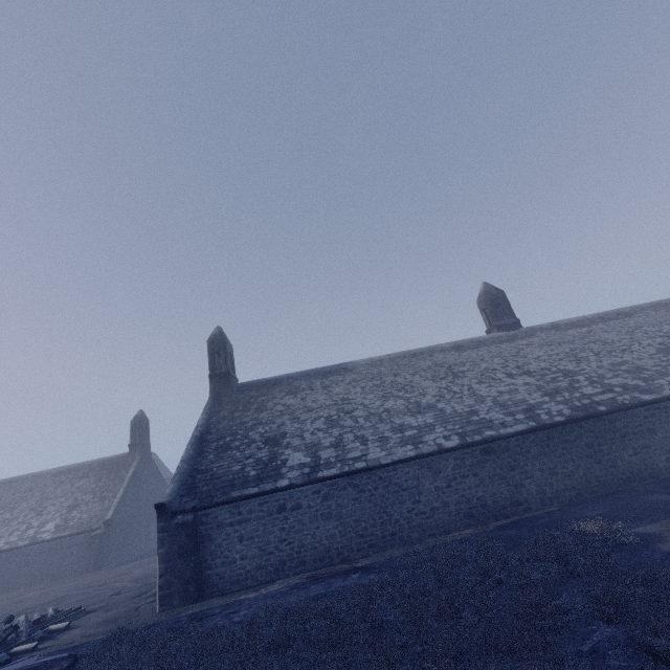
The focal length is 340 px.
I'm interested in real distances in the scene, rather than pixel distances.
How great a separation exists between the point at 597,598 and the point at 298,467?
995 centimetres

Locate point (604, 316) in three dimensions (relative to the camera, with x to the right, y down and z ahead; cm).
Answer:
(1844, -125, 2292)

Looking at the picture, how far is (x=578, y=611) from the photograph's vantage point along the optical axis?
514 centimetres

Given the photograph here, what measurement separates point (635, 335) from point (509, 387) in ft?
33.5

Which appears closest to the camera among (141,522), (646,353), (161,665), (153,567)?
(161,665)

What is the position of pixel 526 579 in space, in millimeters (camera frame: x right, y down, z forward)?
(3945, 5048, 6918)

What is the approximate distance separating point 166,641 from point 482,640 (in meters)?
6.71

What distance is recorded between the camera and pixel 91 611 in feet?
43.0

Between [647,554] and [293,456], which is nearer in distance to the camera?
[647,554]

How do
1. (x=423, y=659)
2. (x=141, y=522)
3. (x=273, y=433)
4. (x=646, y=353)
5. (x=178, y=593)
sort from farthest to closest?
(x=141, y=522)
(x=646, y=353)
(x=273, y=433)
(x=178, y=593)
(x=423, y=659)

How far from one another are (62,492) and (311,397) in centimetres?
2805

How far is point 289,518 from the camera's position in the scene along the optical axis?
40.5ft

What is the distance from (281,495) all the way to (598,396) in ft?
47.1

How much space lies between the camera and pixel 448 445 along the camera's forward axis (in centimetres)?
1335

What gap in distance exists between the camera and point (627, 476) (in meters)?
13.2

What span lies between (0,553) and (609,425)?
40.3 metres

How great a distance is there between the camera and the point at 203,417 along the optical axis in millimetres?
17375

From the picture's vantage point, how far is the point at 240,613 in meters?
9.12

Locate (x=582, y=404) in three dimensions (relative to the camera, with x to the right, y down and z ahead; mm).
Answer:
(10757, 3025, 14555)

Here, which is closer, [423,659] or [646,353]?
[423,659]

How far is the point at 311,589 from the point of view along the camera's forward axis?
973 centimetres

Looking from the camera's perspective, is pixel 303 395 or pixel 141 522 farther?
pixel 141 522

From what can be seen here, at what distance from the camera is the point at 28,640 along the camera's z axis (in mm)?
10836
